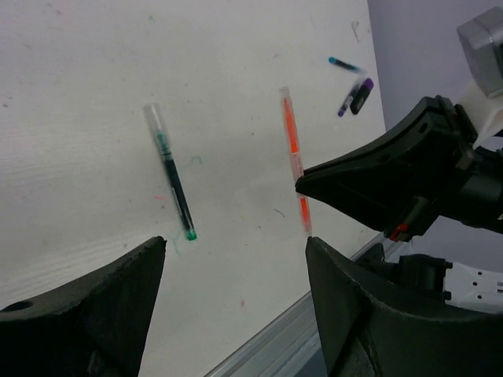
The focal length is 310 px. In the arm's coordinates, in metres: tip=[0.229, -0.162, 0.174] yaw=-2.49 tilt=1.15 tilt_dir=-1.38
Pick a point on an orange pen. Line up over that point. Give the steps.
Orange pen: at (295, 172)
Spot straight below the gripper: (111, 234)
Gap right in the picture: about 0.115 m
Gap up in the picture: about 0.055 m
Picture right, in the arm's axes = (cos(yaw), sin(yaw)) = (cos(-2.49), sin(-2.49)) = (-0.795, -0.606)
Picture up, in the arm's axes = (-sin(yaw), cos(yaw)) = (0.606, -0.795)
Move = gap right * picture right + gap up * picture up = 0.115 * (-0.795, -0.606) + 0.055 * (0.606, -0.795) = (-0.058, -0.113) m
Target = tip + move = (0.229, -0.162) + (-0.058, -0.113) = (0.171, -0.275) m
Length of the move = sqrt((-0.058)^2 + (-0.113)^2) = 0.127 m
Lined up before moving (within 0.02 m)? 0.127 >= 0.02, so no
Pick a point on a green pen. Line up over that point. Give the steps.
Green pen: at (152, 110)
Spot straight below the gripper: (111, 234)
Gap right in the picture: about 0.032 m
Gap up in the picture: about 0.119 m
Picture right, in the arm's axes = (cos(yaw), sin(yaw)) = (cos(-2.49), sin(-2.49)) = (-0.795, -0.606)
Picture up, in the arm's axes = (-sin(yaw), cos(yaw)) = (0.606, -0.795)
Move = gap right * picture right + gap up * picture up = 0.032 * (-0.795, -0.606) + 0.119 * (0.606, -0.795) = (0.047, -0.114) m
Target = tip + move = (0.229, -0.162) + (0.047, -0.114) = (0.276, -0.276) m
Length of the move = sqrt(0.047^2 + (-0.114)^2) = 0.123 m
Lined up before moving (within 0.02 m)? 0.123 >= 0.02, so no
